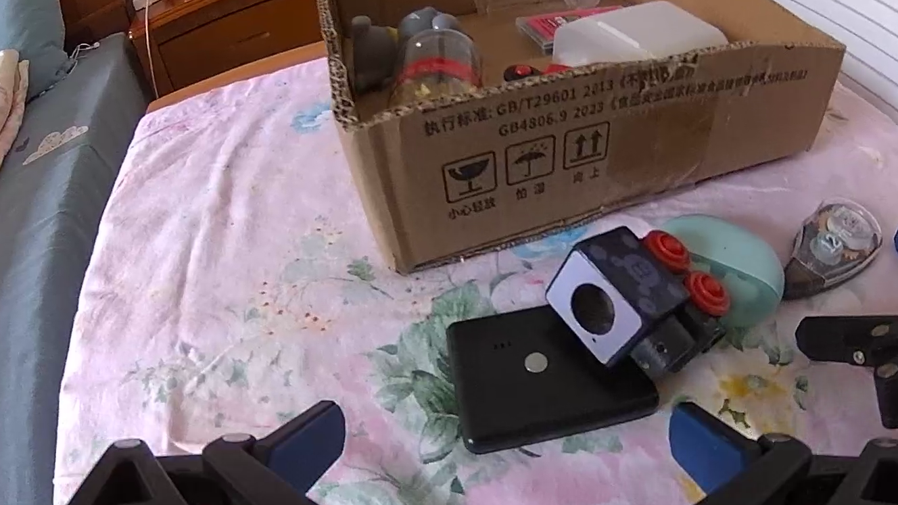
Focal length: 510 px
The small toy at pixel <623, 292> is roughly 5cm across.
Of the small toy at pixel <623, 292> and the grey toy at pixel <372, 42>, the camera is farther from the grey toy.
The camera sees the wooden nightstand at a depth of 84cm.
